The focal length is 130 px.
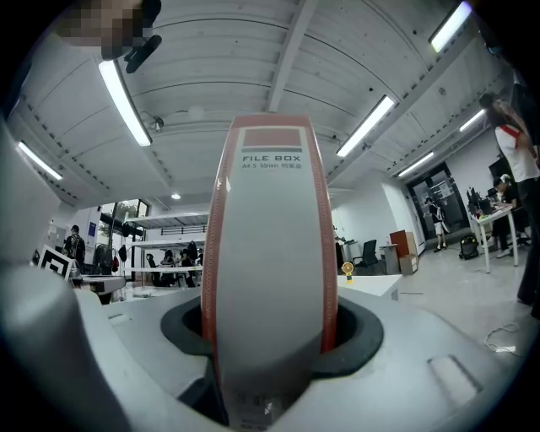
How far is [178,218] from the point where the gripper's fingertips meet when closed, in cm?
236.9

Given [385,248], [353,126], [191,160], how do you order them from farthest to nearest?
[385,248] > [191,160] > [353,126]

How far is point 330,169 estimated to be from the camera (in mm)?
2846

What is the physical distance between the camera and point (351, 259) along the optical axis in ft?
11.29

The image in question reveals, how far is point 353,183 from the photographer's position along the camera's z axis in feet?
11.42

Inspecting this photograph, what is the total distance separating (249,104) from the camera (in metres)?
1.31

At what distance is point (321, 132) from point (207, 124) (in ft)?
5.85

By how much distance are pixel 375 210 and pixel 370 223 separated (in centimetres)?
37.1

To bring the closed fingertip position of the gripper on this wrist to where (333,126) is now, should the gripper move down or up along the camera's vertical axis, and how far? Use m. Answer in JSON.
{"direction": "up", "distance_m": 1.555}

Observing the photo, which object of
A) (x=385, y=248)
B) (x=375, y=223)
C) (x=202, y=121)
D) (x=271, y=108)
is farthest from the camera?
(x=375, y=223)

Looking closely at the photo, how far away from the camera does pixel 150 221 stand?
5.736ft

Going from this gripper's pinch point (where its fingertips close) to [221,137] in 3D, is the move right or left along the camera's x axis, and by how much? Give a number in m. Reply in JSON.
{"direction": "left", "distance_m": 0.744}

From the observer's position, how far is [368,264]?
2.40 meters

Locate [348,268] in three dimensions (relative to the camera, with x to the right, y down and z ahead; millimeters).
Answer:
(555, 354, 780)

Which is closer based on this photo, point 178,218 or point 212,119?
point 212,119

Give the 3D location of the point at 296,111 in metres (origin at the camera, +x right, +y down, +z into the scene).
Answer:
(0.377, -1.495, 1.474)

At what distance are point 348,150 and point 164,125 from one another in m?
2.75

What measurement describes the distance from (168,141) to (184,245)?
1.76 meters

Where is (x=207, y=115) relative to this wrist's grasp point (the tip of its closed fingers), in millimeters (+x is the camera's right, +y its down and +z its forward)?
(-820, -1417, 1217)

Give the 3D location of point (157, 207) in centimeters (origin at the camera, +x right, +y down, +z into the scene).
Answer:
(-666.4, -65.8, 615.6)

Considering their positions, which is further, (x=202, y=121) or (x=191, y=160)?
(x=191, y=160)

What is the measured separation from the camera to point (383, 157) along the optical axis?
2387 mm

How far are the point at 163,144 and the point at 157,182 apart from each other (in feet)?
4.08

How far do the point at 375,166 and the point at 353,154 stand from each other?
3.951 ft

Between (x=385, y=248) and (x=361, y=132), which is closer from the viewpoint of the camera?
(x=361, y=132)

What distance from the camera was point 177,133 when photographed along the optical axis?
1436 mm

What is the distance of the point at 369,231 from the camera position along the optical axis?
303.6 centimetres
